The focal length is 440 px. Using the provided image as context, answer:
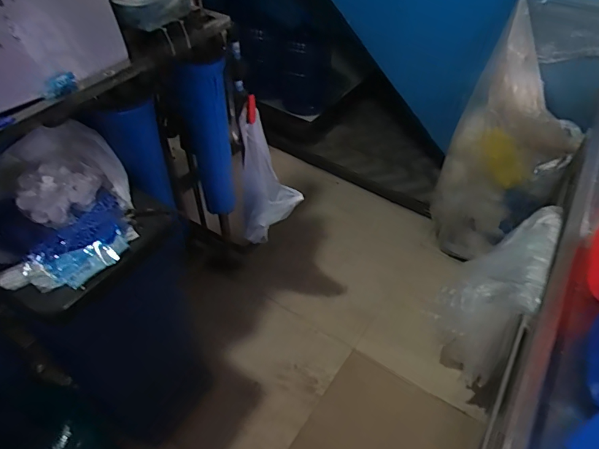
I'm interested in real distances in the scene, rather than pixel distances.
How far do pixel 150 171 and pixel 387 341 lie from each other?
1024 millimetres

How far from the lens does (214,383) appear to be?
139.2 centimetres

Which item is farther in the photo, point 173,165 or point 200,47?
point 173,165

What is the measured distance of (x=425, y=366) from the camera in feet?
5.05

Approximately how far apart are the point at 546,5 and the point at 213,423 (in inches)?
64.96

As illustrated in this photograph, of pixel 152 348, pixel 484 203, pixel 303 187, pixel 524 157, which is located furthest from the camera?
pixel 303 187

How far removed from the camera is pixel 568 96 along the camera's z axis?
143.7cm

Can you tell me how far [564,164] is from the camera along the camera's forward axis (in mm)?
1348

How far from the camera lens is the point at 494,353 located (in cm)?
121.0

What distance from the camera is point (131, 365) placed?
1774mm

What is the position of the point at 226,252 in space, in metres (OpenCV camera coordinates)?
(-0.298, 0.114, 1.786)

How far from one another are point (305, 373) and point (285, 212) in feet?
1.90

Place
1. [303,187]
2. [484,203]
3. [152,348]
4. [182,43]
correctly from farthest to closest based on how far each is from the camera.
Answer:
[303,187]
[152,348]
[484,203]
[182,43]

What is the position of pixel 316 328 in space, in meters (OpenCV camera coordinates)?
(0.062, 0.380, 1.593)

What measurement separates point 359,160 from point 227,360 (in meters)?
1.32

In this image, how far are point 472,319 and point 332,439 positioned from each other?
0.60 m

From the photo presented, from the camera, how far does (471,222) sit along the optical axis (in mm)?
1661

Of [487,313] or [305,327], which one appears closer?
[487,313]

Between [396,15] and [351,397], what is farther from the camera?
[396,15]

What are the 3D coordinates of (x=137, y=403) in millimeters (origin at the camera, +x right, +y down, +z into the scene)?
(-448, 497, 1208)

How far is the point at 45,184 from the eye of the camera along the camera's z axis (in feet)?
2.85

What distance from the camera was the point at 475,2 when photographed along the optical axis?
160.8 centimetres

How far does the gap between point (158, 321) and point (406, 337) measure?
977 mm
